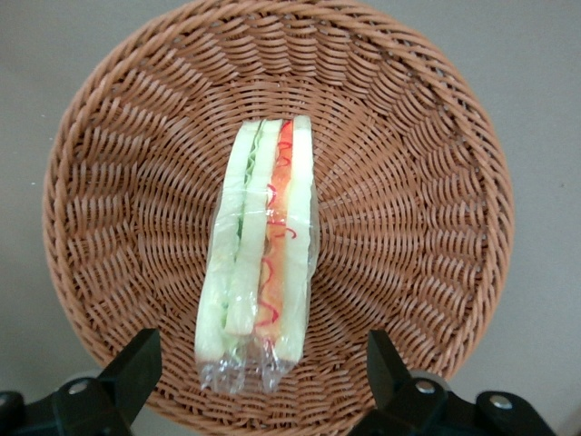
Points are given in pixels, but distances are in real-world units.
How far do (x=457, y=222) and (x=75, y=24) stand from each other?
0.302 metres

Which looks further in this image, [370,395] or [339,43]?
[370,395]

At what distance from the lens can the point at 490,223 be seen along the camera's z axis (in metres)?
0.208

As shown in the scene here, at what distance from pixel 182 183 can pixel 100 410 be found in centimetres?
18.4

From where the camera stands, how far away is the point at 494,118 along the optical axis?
25.6 cm

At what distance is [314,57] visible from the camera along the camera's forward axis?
8.78 inches

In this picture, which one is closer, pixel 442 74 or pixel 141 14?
pixel 442 74

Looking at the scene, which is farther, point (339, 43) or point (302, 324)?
point (339, 43)

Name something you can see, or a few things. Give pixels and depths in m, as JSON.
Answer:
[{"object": "sandwich", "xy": [263, 245], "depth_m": 0.173}, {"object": "basket", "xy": [408, 182], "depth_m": 0.250}]

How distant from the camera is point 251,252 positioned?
17.1cm

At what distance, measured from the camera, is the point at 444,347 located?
0.750 ft

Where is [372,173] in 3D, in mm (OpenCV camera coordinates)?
(56, -34, 248)

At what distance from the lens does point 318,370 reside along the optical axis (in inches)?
10.63

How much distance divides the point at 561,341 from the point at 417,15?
0.915 ft

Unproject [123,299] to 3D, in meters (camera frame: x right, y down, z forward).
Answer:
(-0.124, 0.056, 0.256)

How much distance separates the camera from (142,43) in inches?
7.90

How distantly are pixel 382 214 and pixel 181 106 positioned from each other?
0.161m

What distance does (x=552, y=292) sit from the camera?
0.278 metres
